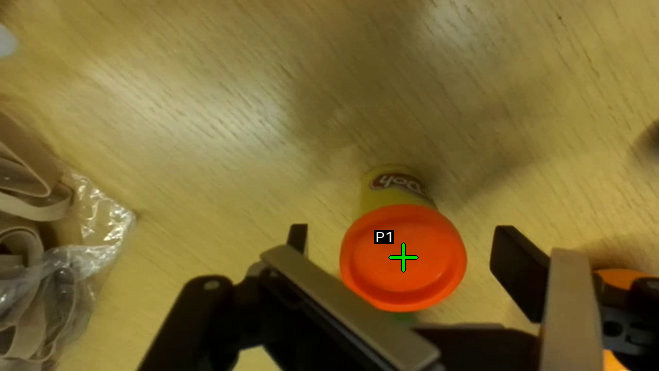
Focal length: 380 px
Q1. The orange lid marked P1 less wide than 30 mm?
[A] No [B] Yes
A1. A

